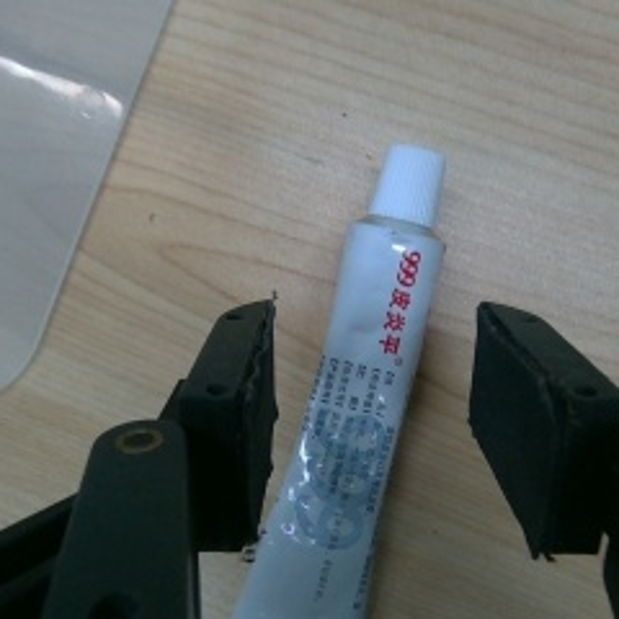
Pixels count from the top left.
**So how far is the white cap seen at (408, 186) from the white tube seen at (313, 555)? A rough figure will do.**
Roughly 8 centimetres.

